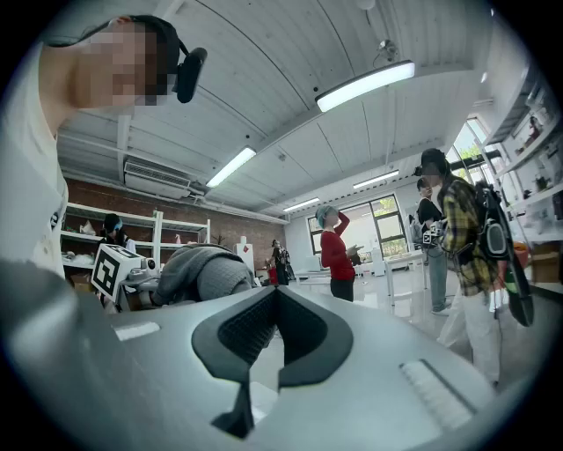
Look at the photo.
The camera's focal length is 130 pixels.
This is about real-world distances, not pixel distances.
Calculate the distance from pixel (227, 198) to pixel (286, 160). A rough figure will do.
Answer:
About 2.1 meters
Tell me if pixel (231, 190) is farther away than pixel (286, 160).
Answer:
Yep
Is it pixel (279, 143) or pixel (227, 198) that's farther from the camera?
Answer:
Pixel (227, 198)
